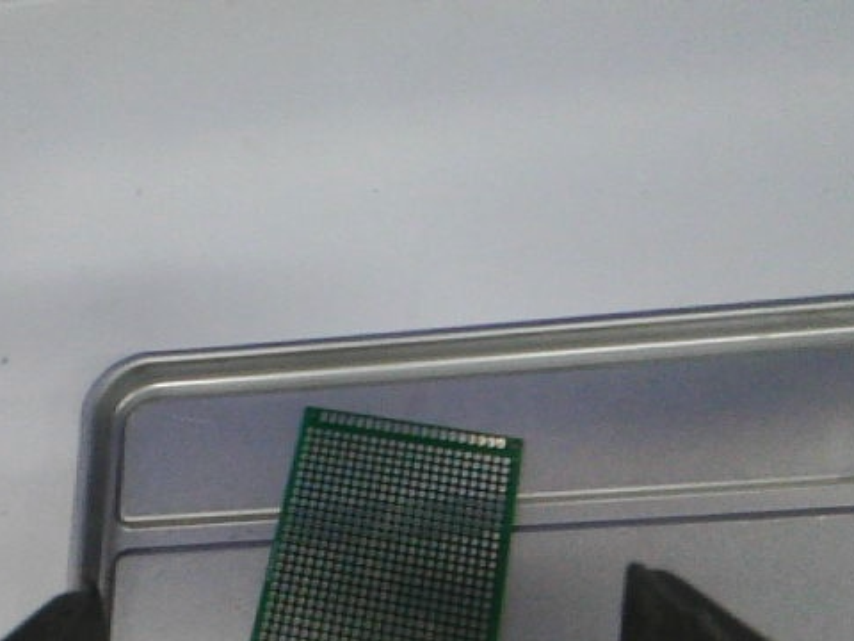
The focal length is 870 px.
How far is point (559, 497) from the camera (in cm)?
22.8
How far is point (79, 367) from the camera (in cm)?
26.2
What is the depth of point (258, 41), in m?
0.306
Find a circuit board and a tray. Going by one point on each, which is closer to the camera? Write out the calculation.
Circuit board: at (388, 577), depth ~ 22.4 cm
Tray: at (141, 401), depth ~ 25.2 cm
Compare the depths: 22.4 < 25.2
Answer: circuit board
